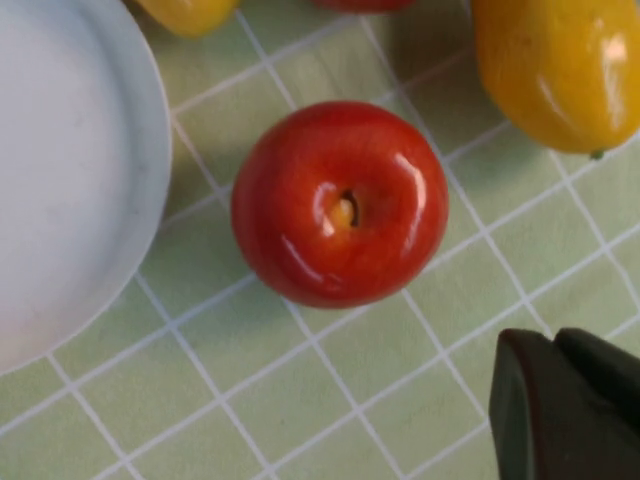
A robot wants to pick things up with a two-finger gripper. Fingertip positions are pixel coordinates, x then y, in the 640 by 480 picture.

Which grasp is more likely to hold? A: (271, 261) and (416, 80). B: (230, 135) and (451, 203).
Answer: B

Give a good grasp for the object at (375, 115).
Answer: [[301, 91], [363, 319]]

